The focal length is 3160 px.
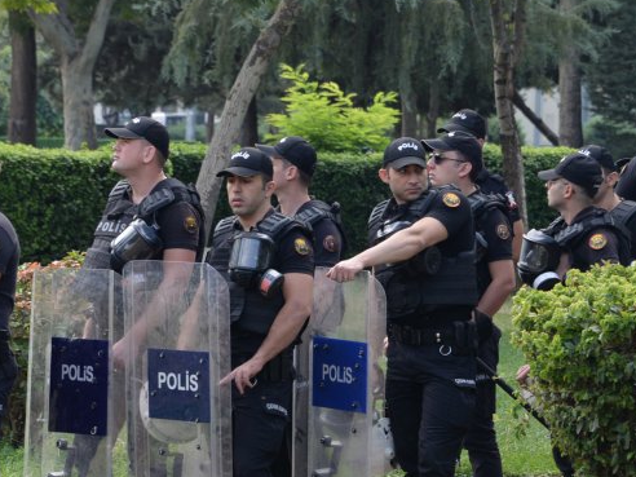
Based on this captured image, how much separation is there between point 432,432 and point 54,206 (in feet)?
74.8

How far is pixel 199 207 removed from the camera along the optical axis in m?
14.9

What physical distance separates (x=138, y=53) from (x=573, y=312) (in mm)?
59117

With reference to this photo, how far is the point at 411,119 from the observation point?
197ft

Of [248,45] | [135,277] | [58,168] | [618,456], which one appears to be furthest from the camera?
[248,45]

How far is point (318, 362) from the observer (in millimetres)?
14707

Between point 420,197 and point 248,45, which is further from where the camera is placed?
point 248,45

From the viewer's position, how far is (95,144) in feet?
184

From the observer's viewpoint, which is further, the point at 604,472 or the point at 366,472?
the point at 366,472

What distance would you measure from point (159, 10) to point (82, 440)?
4590cm

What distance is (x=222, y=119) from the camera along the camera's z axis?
95.5 feet

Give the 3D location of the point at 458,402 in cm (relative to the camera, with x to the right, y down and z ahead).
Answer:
(65, 76, 1466)

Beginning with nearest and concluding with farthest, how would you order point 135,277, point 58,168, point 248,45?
point 135,277, point 58,168, point 248,45

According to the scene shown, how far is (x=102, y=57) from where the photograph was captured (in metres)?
70.9

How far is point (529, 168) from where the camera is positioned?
46267 millimetres

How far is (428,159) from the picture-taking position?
16.1 m

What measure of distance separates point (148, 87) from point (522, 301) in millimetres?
60120

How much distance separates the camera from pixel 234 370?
560 inches

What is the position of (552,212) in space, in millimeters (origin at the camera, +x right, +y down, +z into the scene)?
(3424, -377, 46266)

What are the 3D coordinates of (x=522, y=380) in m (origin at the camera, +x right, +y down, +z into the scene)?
(0.90, 0.62, 13.85)

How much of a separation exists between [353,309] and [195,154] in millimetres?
27428

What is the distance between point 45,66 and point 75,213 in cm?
3942
